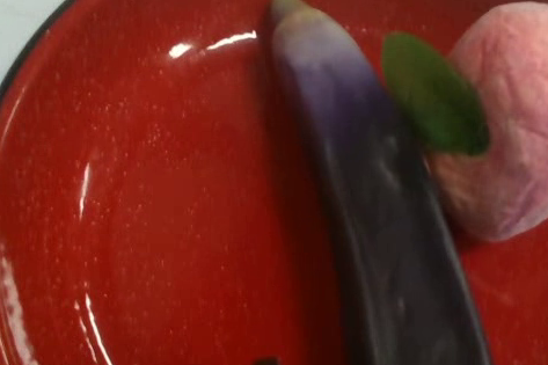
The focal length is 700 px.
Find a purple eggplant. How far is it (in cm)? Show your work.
Position in the image: (396, 289)
Endpoints: (334, 249), (446, 222)
Span in the image = √((446 - 334)² + (249 - 222)²) = 115 px
Real span ≈ 3.6 cm
Depth = focal length × real span / span in the image = 700 × 3.6 / 115 = 21.9 cm
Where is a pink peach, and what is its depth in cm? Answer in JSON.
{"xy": [541, 114], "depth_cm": 20.8}
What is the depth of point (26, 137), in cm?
21.4
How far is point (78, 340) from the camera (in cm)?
21.6
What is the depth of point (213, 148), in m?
0.252
